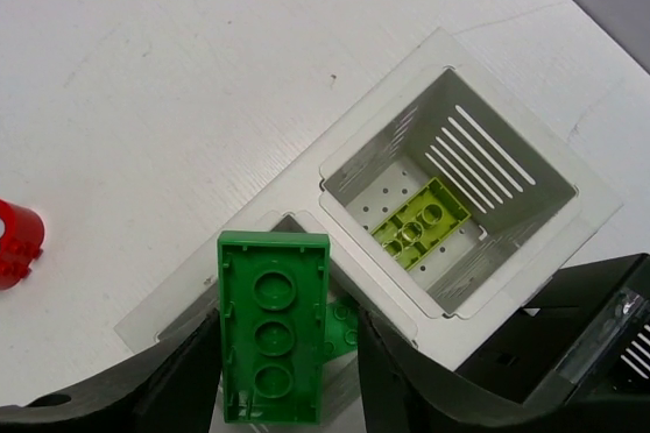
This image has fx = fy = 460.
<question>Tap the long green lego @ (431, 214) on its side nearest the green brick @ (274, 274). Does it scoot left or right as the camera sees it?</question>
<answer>Right.</answer>
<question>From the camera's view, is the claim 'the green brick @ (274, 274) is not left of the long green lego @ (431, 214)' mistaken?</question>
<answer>Yes.</answer>
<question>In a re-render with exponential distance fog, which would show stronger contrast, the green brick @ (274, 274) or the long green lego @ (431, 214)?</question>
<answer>The green brick.</answer>
